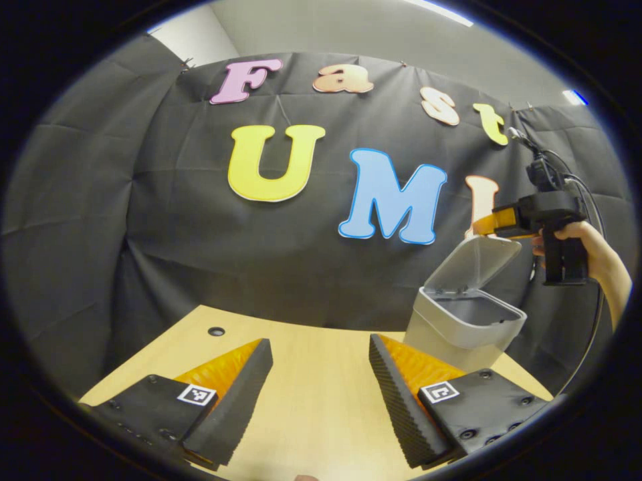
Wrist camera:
<question>How much is the distance from the surface at (471, 225) to the surface at (298, 118)?
(1) 64.8 cm (2) 106.5 cm (3) 174.8 cm</question>
<answer>(1)</answer>
<question>Quick one: the surface at (298, 118) nearer the lens than the surface at (347, 319)?
(1) Yes (2) No</question>
<answer>(1)</answer>
<question>The surface at (164, 238) — depth?
(1) 33.5 cm (2) 123.2 cm (3) 64.2 cm</question>
<answer>(3)</answer>
<question>Not the pixel distance, the real one: how far is the surface at (245, 208) from the surface at (164, 238)?
(1) 15.0 cm (2) 23.3 cm (3) 36.3 cm</question>
<answer>(3)</answer>
<question>Is the surface at (245, 208) more than 40 cm from where the picture was taken?
(1) No (2) Yes</question>
<answer>(2)</answer>
